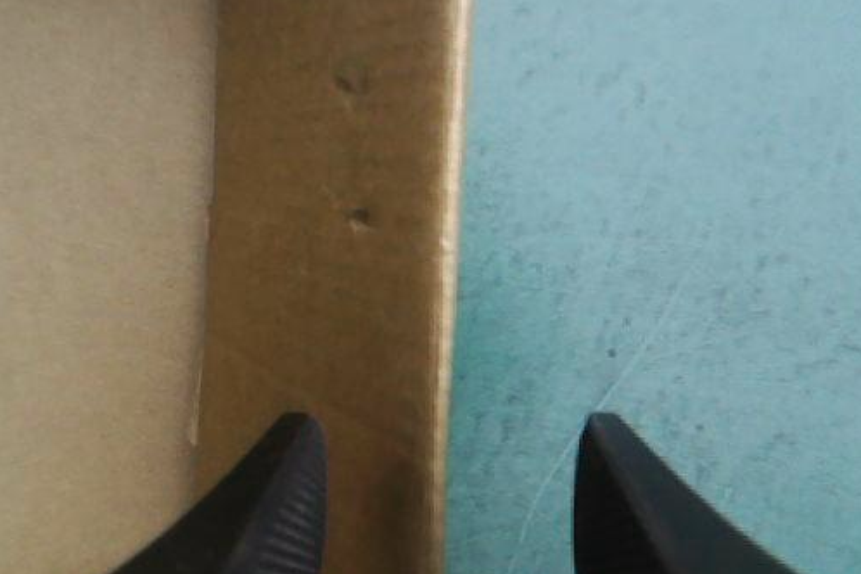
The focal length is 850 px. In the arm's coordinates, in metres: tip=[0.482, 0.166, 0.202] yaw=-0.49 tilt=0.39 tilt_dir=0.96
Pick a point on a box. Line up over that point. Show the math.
Box: at (336, 222)
Going straight down, the gripper lands at: (446, 474)
Error right in the image ≈ -0.018 m
Error up in the image ≈ 0.037 m
Image right, in the arm's axes = (cos(yaw), sin(yaw)) = (cos(-0.49), sin(-0.49)) = (0.882, -0.471)
Image up, in the arm's axes = (-sin(yaw), cos(yaw)) = (0.471, 0.882)
Move = error right · image right + error up · image up = -0.018 · (0.882, -0.471) + 0.037 · (0.471, 0.882) = (0.002, 0.041) m
New position = tip + move = (0.482, 0.166) + (0.002, 0.041) = (0.484, 0.207) m
Length of the move = √(0.002² + 0.041²) = 0.041 m
Lined up to begin with (within 0.02 m)? 0.041 ≥ 0.02, so no
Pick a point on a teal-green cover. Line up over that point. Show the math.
Teal-green cover: at (716, 189)
Going straight down, the gripper lands at: (446, 474)
Error right in the image ≈ 0.078 m
Error up in the image ≈ 0.053 m
Image right, in the arm's axes = (cos(yaw), sin(yaw)) = (cos(-0.49), sin(-0.49)) = (0.882, -0.471)
Image up, in the arm's axes = (-sin(yaw), cos(yaw)) = (0.471, 0.882)
Move = error right · image right + error up · image up = 0.078 · (0.882, -0.471) + 0.053 · (0.471, 0.882) = (0.094, 0.010) m
New position = tip + move = (0.482, 0.166) + (0.094, 0.010) = (0.576, 0.176) m
Length of the move = √(0.094² + 0.010²) = 0.095 m
Lined up to begin with (within 0.02 m)? 0.095 ≥ 0.02, so no
